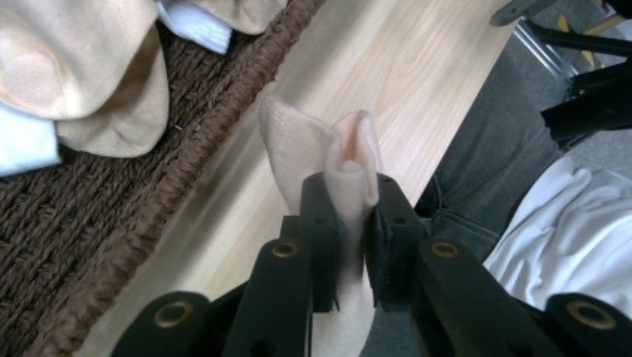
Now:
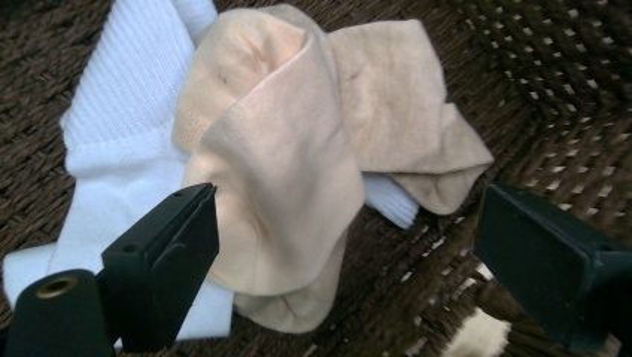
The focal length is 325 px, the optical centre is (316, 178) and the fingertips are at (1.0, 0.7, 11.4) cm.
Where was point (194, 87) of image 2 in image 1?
out of view
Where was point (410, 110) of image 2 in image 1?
out of view
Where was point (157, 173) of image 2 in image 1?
out of view
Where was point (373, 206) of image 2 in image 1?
[184, 35]
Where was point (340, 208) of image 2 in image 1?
[123, 23]
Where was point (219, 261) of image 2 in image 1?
[18, 90]
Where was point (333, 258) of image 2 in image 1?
[156, 88]
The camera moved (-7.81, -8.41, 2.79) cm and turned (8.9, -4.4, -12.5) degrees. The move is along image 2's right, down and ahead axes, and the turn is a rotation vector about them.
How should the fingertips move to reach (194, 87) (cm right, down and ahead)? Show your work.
Match in image 1: out of view, so can't triangulate
Estimated depth: about 14.1 cm
Right of the camera = (x - centre x) * depth / focal length = (194 - 316) * 14.1 / 325 = -5.3 cm
Down from the camera = (y - centre y) * depth / focal length = (87 - 178) * 14.1 / 325 = -3.9 cm
From the fingertips = (right, down, depth) - fingertips = (-5.3, -3.9, 14.1) - (1.0, 0.7, 11.4) = (-6.3, -4.6, 2.7) cm
Between the fingers? no
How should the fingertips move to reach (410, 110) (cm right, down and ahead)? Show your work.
Match in image 1: out of view, so can't triangulate
Estimated depth: about 17.2 cm
Right of the camera = (x - centre x) * depth / focal length = (410 - 316) * 17.2 / 325 = 5.0 cm
Down from the camera = (y - centre y) * depth / focal length = (110 - 178) * 17.2 / 325 = -3.6 cm
From the fingertips = (right, down, depth) - fingertips = (5.0, -3.6, 17.2) - (1.0, 0.7, 11.4) = (4.0, -4.3, 5.8) cm
Between the fingers? no
